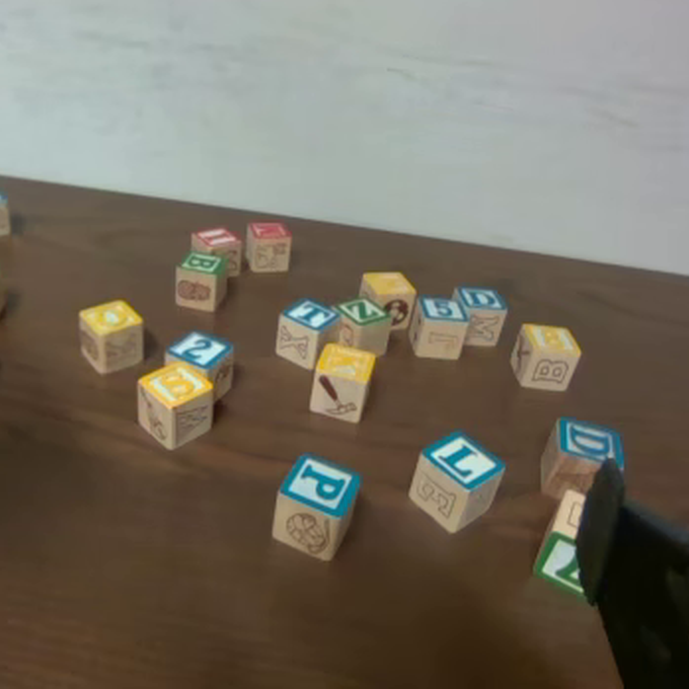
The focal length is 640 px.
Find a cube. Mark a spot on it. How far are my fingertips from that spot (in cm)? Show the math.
Where the fingertips would meet: at (253, 566), depth ≈ 9.5 cm
Cube: at (314, 504), depth ≈ 27.9 cm
Forward = object depth - fingertip depth = 27.9 - 9.5 = 18.4 cm
Right of the fingertips ≈ 2.7 cm
Down from the fingertips ≈ 4.1 cm
Distance = √(forward² + right² + down²) = √(18.4² + 2.7² + 4.1²) = 19.0 cm
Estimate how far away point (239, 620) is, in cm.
26.4
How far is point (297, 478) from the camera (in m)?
0.290
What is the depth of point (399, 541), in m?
0.304
